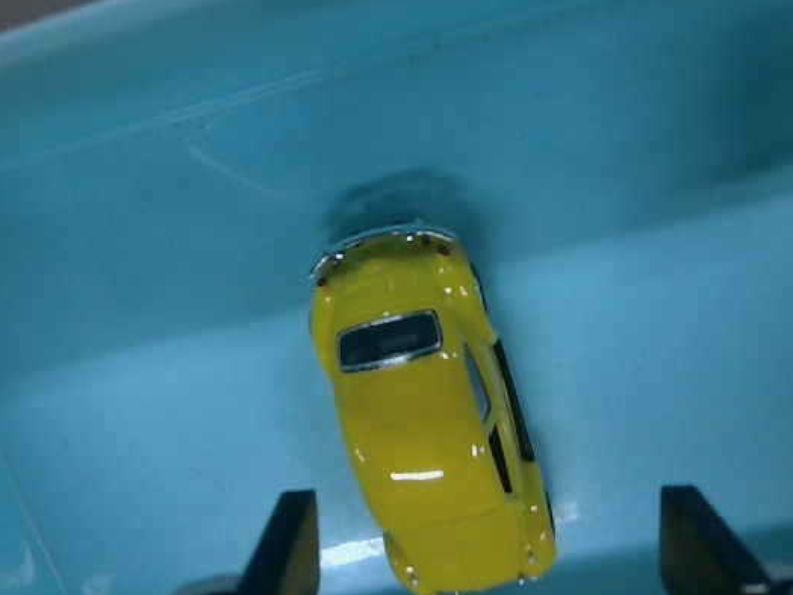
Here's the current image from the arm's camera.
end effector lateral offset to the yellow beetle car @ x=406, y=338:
left: 1.8 cm
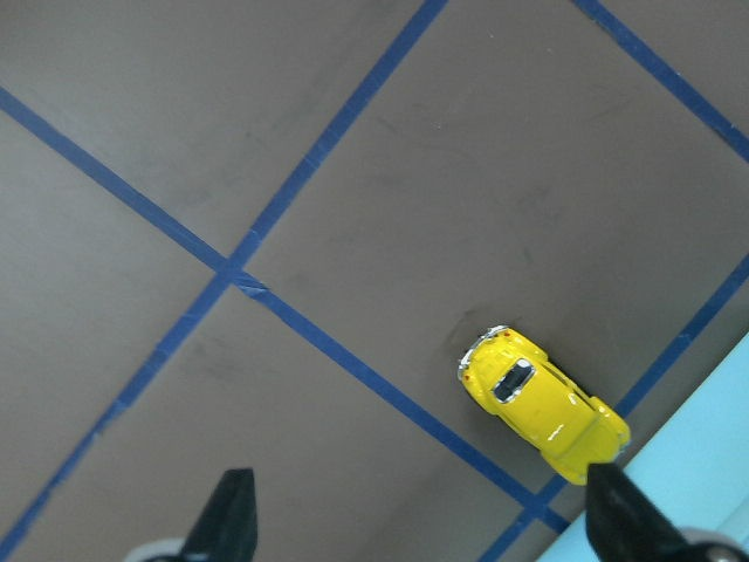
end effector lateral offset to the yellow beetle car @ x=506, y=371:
right: 5.8 cm
